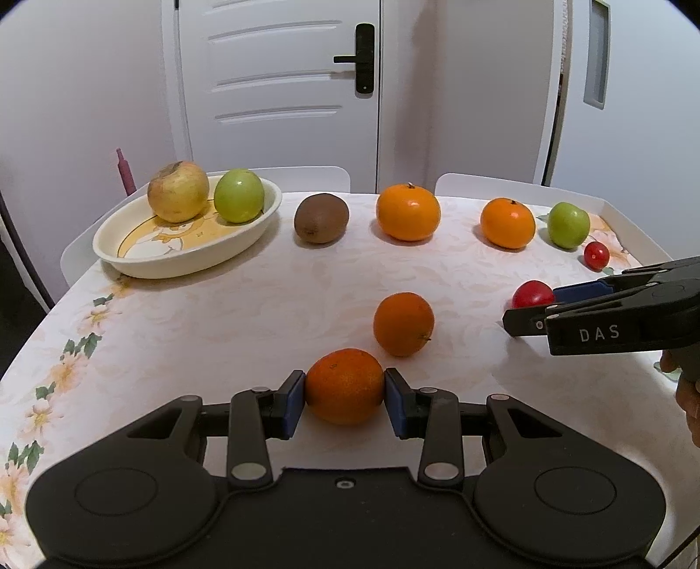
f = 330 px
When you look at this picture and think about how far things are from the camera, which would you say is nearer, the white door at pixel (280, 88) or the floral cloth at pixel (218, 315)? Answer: the floral cloth
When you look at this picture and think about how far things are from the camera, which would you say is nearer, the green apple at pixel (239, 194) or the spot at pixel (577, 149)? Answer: the green apple at pixel (239, 194)
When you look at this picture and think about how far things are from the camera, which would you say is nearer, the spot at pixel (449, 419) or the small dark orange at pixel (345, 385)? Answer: the spot at pixel (449, 419)
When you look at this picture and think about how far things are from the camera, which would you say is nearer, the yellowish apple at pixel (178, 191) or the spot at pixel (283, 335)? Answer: the spot at pixel (283, 335)
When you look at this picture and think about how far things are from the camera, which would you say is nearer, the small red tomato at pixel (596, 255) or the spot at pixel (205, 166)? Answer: the small red tomato at pixel (596, 255)
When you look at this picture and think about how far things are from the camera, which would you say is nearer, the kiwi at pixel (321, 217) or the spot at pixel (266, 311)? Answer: the spot at pixel (266, 311)
